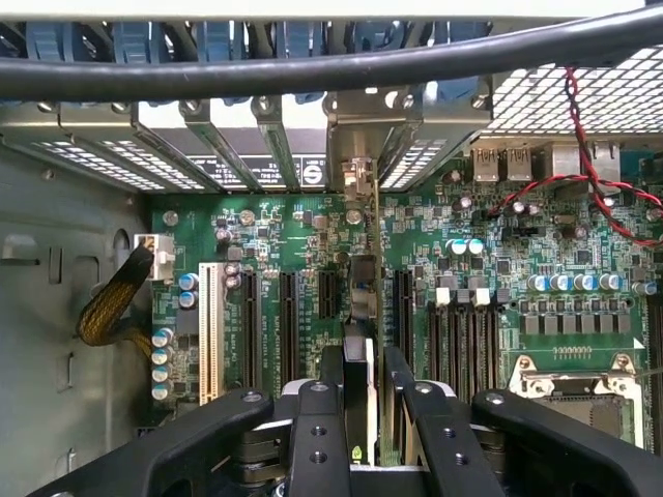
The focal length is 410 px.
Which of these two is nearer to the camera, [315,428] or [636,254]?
[315,428]

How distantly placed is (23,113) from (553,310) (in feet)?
0.815

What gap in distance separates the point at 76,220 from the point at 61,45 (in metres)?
0.089

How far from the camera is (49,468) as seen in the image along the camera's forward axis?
0.492 ft

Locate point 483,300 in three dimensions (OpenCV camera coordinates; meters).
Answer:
(0.077, 0.024, 0.206)

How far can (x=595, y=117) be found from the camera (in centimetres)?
16.8

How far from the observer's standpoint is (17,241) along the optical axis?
0.441 feet

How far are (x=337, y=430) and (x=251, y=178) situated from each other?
0.439 ft

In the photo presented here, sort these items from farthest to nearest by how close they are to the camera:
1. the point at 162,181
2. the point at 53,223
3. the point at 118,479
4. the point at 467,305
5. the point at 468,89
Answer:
1. the point at 467,305
2. the point at 162,181
3. the point at 53,223
4. the point at 468,89
5. the point at 118,479

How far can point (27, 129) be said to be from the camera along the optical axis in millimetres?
115

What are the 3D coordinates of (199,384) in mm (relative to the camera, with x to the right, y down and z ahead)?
(-67, 67, 207)

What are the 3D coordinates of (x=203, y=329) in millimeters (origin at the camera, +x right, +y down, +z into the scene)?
(-65, 39, 208)

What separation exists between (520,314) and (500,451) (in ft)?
0.470

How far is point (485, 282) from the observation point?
22.1cm

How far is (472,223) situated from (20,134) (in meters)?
0.203

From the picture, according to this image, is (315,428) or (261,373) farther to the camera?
(261,373)

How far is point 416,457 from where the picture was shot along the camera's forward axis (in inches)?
3.45

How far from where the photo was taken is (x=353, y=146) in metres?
0.142

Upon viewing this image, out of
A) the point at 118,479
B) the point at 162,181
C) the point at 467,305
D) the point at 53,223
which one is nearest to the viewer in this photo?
the point at 118,479

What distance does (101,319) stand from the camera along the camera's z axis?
0.152m

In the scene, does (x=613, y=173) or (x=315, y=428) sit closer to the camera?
(x=315, y=428)

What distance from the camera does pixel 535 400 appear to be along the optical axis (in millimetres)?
221

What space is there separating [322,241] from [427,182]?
2.64 inches
